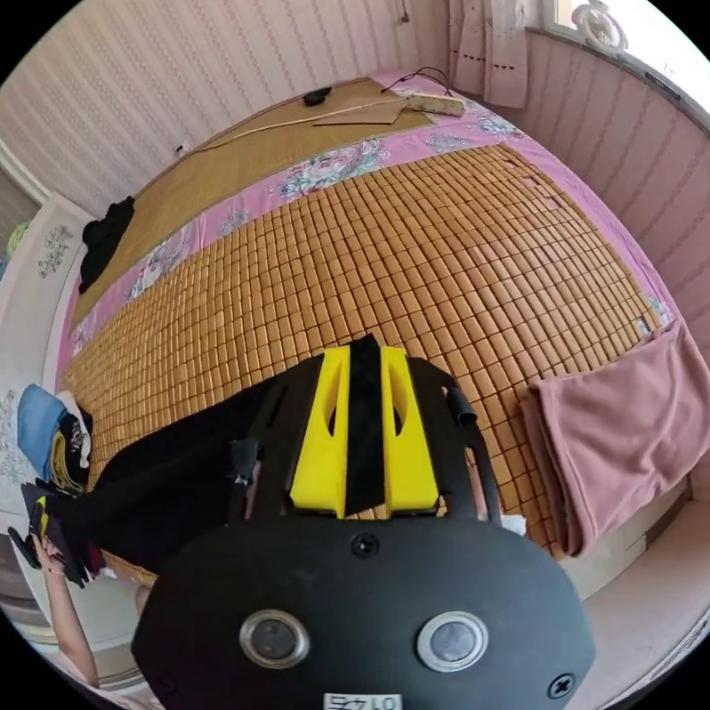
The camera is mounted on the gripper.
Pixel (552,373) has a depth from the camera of 26.4 cm.
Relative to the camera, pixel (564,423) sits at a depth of 21.5 cm.
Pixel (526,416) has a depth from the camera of 24.5 cm.
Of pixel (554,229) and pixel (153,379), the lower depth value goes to pixel (554,229).
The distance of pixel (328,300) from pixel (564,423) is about 35.8 cm.
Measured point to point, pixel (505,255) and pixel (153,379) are 70.3 cm apart.
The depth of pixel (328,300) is 37.6 cm.
